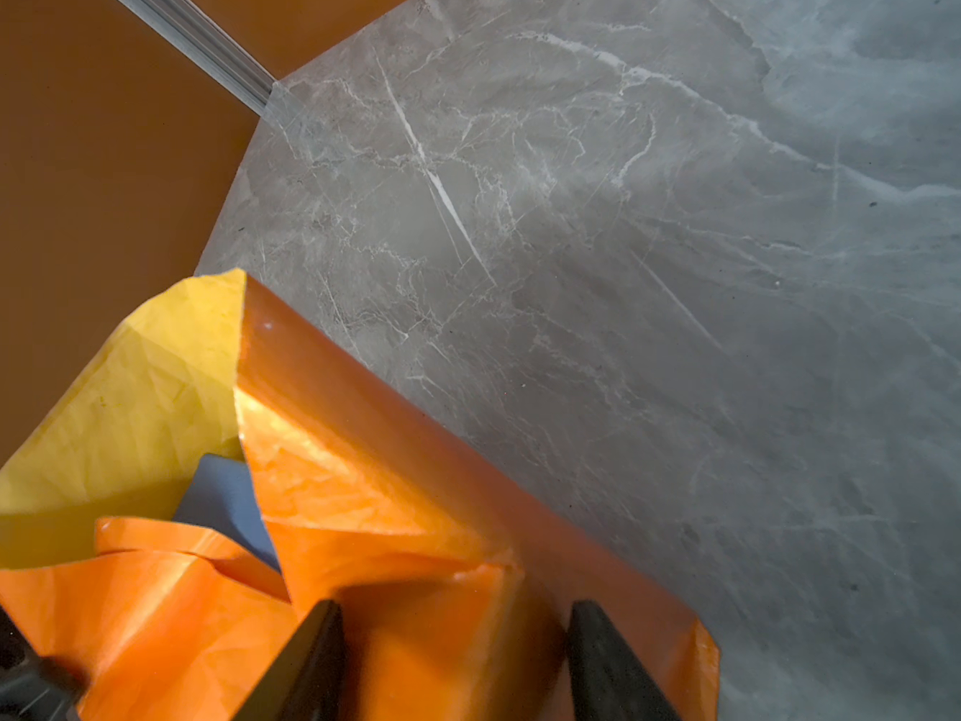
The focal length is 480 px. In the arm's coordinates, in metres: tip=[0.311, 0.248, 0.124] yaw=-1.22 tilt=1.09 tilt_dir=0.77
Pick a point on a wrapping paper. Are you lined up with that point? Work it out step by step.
Wrapping paper: at (405, 531)
Where the gripper would land if lowered straight down: (458, 628)
Error right in the picture: about 0.003 m
Error up in the picture: about 0.014 m
Picture right, in the arm's axes = (cos(yaw), sin(yaw)) = (cos(-1.22), sin(-1.22)) = (0.344, -0.939)
Picture up, in the arm's axes = (-sin(yaw), cos(yaw)) = (0.939, 0.344)
Move = error right * picture right + error up * picture up = 0.003 * (0.344, -0.939) + 0.014 * (0.939, 0.344) = (0.014, 0.002) m
Goal = tip + move = (0.311, 0.248) + (0.014, 0.002) = (0.325, 0.250) m
Distance to move = sqrt(0.014^2 + 0.002^2) = 0.014 m
Lined up (within 0.02 m)? 0.014 < 0.02, so yes
